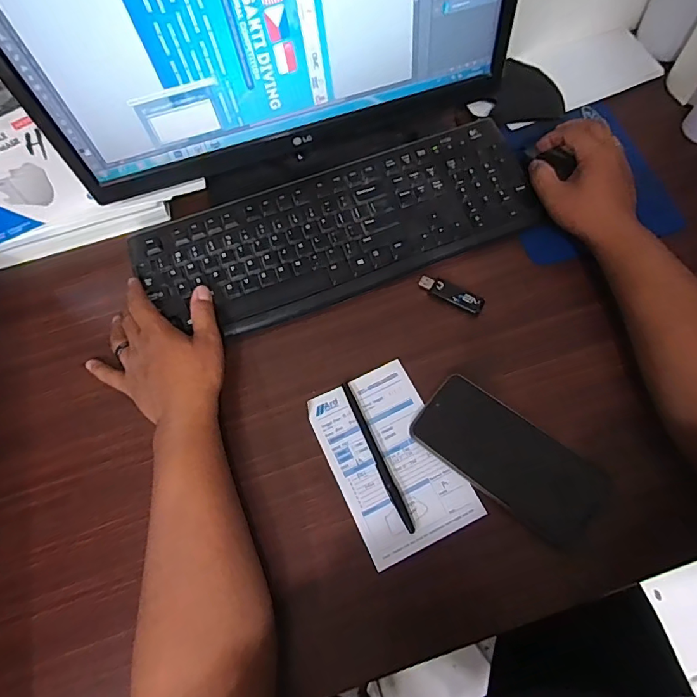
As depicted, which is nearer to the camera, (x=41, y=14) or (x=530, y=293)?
(x=41, y=14)

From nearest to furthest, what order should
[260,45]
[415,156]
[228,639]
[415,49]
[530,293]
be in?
[228,639], [260,45], [415,49], [530,293], [415,156]

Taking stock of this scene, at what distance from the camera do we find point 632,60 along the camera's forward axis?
0.627 meters

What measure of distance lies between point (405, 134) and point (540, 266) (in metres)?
0.242

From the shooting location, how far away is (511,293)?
1.596ft

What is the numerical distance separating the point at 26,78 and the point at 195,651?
0.447 metres

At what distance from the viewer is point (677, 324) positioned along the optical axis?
1.342ft

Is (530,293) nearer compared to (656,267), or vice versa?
(656,267)

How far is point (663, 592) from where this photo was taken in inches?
39.86

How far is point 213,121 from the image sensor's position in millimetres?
438

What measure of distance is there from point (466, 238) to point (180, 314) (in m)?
0.313

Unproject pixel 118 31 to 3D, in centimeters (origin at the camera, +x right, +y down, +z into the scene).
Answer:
(-17.8, -24.5, 35.9)

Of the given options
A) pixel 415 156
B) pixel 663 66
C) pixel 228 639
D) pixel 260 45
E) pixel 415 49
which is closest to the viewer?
pixel 228 639

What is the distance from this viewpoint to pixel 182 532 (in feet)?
1.164

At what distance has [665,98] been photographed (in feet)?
1.934

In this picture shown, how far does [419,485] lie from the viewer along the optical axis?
1.372ft

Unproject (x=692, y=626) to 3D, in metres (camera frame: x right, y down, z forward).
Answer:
(0.722, 0.584, 0.972)

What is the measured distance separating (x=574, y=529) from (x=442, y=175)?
1.250 feet

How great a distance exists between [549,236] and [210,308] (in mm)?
365

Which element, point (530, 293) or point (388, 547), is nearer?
point (388, 547)

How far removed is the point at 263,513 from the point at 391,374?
6.96 inches

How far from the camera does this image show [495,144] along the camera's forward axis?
0.533 meters

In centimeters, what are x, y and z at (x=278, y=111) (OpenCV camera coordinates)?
(-6.8, -22.9, 44.9)
